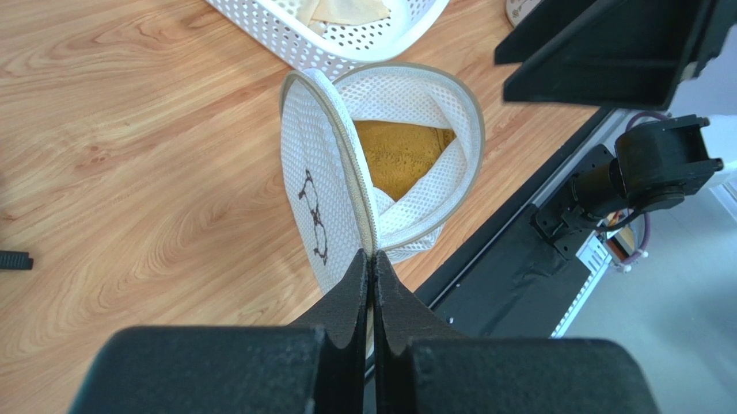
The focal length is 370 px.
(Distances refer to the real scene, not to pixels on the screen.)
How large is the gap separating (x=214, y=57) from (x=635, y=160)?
0.447 metres

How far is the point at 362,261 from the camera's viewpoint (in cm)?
12.8

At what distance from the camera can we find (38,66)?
0.321 m

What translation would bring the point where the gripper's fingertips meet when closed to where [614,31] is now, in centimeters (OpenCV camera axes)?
(11.8, -10.6, 3.0)

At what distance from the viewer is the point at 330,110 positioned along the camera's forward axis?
0.146 meters

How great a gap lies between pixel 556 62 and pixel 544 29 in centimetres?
7.4

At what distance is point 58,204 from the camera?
0.971ft

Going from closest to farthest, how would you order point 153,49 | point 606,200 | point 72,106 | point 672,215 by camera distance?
point 72,106
point 153,49
point 606,200
point 672,215

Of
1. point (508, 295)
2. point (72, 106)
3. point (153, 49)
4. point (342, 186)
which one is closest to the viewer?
point (342, 186)

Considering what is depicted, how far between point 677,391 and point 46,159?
71.5 cm

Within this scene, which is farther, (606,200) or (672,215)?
(672,215)

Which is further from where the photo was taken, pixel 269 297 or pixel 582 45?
pixel 269 297

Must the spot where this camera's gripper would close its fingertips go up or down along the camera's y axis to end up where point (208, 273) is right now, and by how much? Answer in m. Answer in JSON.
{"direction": "down", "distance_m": 0.035}

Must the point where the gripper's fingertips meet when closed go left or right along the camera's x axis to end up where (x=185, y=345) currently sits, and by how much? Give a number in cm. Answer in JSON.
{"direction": "left", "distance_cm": 1.6}

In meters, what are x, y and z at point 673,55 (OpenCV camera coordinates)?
(0.146, -0.075, 0.179)

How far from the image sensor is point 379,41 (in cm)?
45.8

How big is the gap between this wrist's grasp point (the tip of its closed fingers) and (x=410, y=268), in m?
0.245

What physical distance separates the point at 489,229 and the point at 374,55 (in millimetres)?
236

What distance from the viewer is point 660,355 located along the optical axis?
1.532 ft

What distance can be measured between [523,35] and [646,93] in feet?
0.312

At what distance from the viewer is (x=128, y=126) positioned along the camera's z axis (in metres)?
0.332

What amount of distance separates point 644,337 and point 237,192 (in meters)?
0.514

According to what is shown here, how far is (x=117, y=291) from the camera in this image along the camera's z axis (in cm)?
29.3

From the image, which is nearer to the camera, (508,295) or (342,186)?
(342,186)

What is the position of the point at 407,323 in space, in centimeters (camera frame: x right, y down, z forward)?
(0.7, 2.4, 7.8)

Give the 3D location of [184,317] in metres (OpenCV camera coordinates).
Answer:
(-0.155, 0.087, 0.304)

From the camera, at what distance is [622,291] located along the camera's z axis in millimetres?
477
